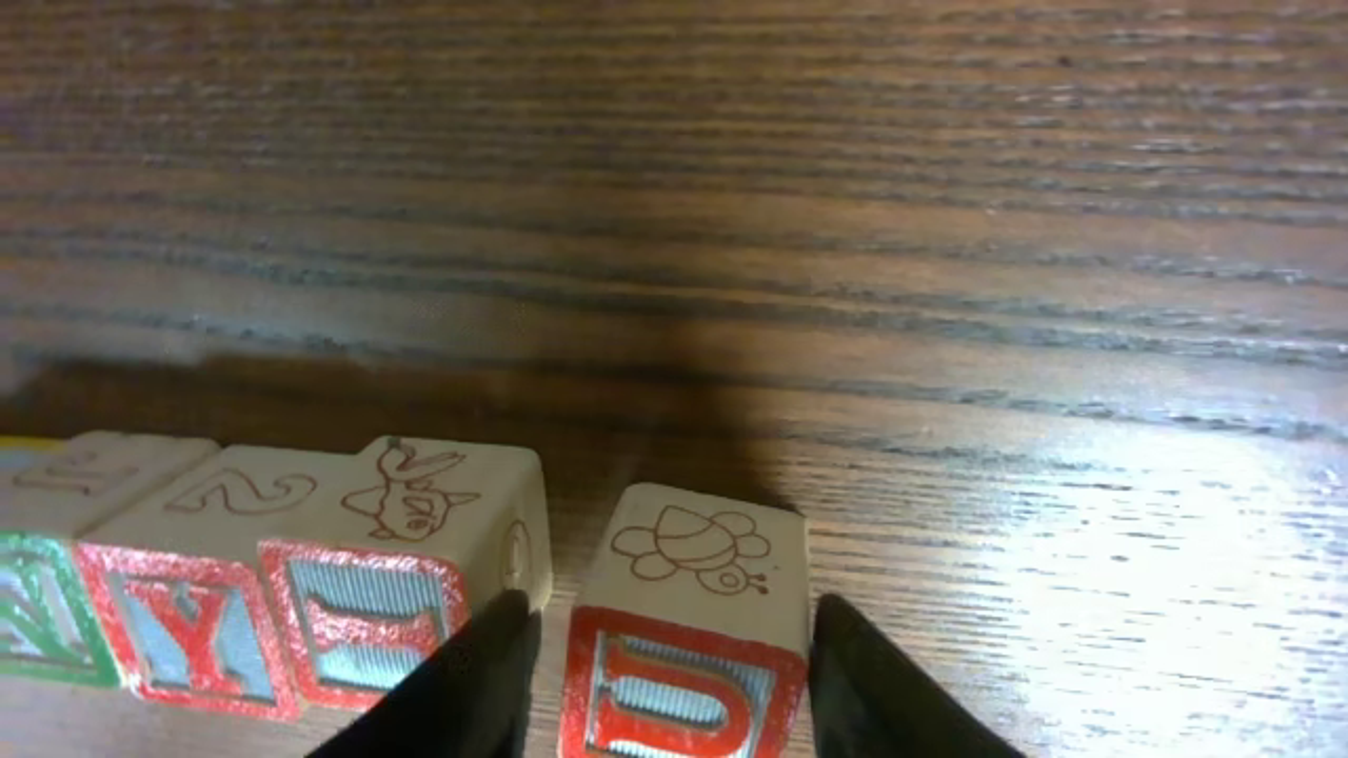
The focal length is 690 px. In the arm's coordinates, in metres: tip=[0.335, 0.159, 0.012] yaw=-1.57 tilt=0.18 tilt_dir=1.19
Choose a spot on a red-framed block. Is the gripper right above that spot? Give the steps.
Red-framed block: at (681, 691)
Where the gripper would land: (666, 627)
Gap right in the image ~ 0.004 m
Gap up in the image ~ -0.001 m
Image right, in the arm's axes = (cos(yaw), sin(yaw)) = (cos(-1.57), sin(-1.57)) = (0.001, -1.000)
Image up, in the arm's axes = (-sin(yaw), cos(yaw)) = (1.000, 0.001)
Move = gap right * image right + gap up * image up = 0.004 * (0.001, -1.000) + (-0.001) * (1.000, 0.001) = (-0.001, -0.004) m
Goal = tip + move = (0.335, 0.159) + (-0.001, -0.004) = (0.334, 0.155) m
Length of the move = sqrt((-0.001)**2 + (-0.004)**2) = 0.004 m
Lined up (within 0.02 m)? 0.004 < 0.02, so yes
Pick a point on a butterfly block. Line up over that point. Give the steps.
Butterfly block: at (689, 620)
Where the gripper would land: (666, 627)
Gap right in the image ~ 0.004 m
Gap up in the image ~ 0.008 m
Image right, in the arm's axes = (cos(yaw), sin(yaw)) = (cos(-1.57), sin(-1.57)) = (0.001, -1.000)
Image up, in the arm's axes = (-sin(yaw), cos(yaw)) = (1.000, 0.001)
Move = gap right * image right + gap up * image up = 0.004 * (0.001, -1.000) + 0.008 * (1.000, 0.001) = (0.008, -0.004) m
Goal = tip + move = (0.335, 0.159) + (0.008, -0.004) = (0.343, 0.155) m
Length of the move = sqrt(0.008**2 + (-0.004)**2) = 0.009 m
Lined up before the move (within 0.02 m)? 0.009 < 0.02, so yes
